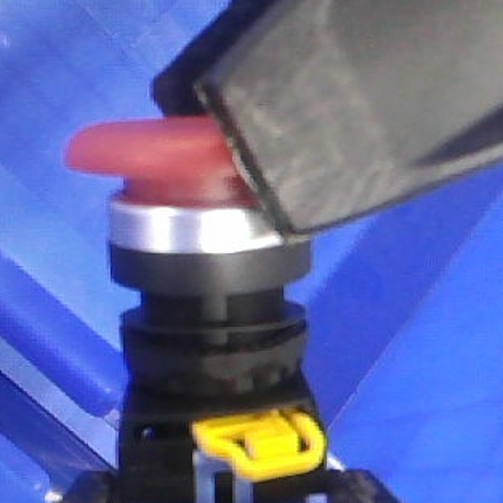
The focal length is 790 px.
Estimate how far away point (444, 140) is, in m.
0.109
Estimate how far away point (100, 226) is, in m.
0.343
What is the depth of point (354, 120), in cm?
10.4
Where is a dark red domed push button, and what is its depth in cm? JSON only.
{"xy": [175, 160], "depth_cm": 10.3}
